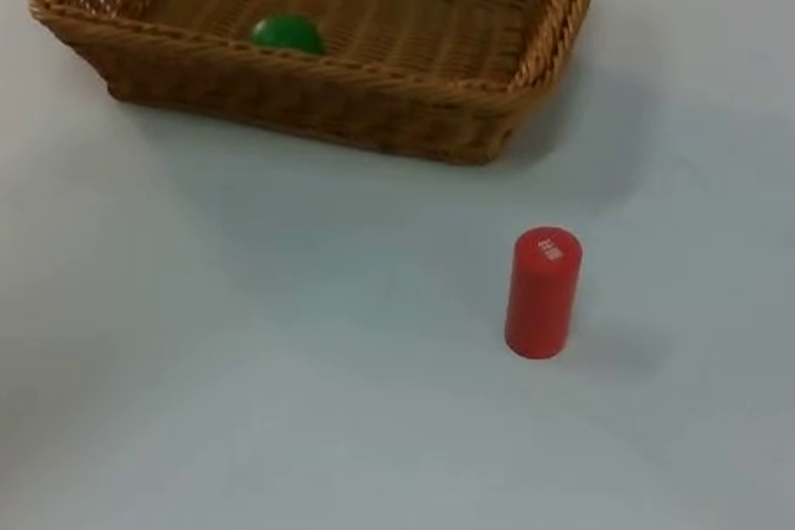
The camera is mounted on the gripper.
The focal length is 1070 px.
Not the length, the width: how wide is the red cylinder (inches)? 1.1
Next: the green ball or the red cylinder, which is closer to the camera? red cylinder
